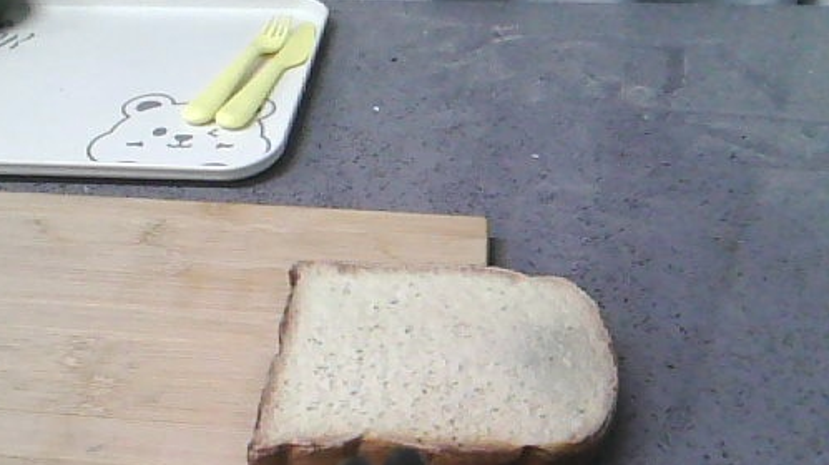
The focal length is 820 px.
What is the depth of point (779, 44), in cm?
61.4
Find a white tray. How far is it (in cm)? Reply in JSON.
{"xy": [77, 88], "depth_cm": 57.7}
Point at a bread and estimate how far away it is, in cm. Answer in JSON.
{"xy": [480, 369], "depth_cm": 32.2}
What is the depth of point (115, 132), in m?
0.531
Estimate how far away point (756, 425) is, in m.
0.339
